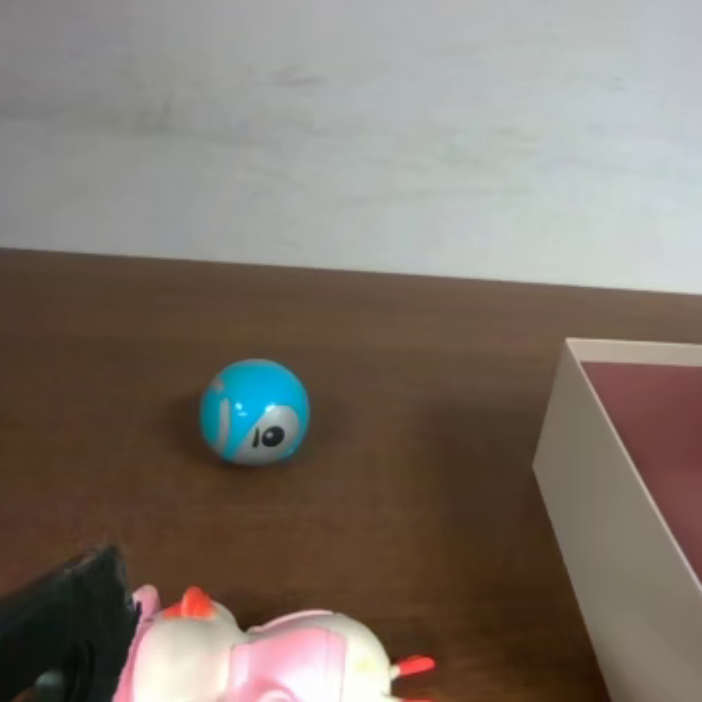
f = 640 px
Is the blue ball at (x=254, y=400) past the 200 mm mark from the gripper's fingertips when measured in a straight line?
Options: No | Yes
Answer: Yes
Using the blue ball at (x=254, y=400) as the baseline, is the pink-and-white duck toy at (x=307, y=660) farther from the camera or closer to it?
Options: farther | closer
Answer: closer
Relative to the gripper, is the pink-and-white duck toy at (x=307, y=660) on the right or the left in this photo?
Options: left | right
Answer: left
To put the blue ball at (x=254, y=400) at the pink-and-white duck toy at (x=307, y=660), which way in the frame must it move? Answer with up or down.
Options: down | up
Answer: down
